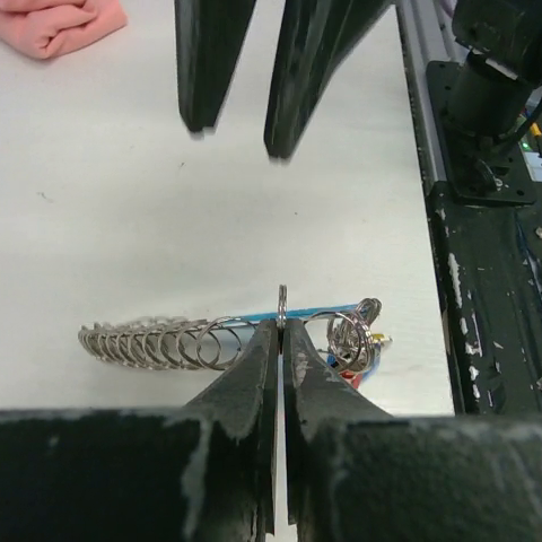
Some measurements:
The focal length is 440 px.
How far forward until the jaws are level with the coil at pixel (x=147, y=343)?

5.3 cm

What distance is the pink cloth at pixel (x=46, y=28) from the camera at?

43.0 cm

Tell me the sideways offset of the pink cloth at pixel (x=46, y=28) relative to the end effector.

23.3 cm to the left

Is the coil at pixel (x=147, y=343) left or right of the gripper, and by how much?

8.0 cm to the left

